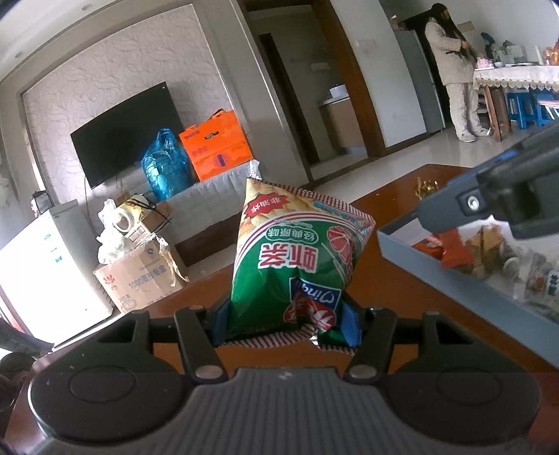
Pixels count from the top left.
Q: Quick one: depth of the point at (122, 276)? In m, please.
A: 1.41
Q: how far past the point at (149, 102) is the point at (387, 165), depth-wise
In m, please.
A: 0.69
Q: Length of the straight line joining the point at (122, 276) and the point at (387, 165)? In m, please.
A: 2.61
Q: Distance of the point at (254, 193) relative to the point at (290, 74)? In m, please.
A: 4.22
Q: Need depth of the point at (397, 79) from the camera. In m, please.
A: 2.77
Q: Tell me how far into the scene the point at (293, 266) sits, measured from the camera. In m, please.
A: 0.12
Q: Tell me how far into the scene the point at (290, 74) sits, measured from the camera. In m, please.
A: 3.60
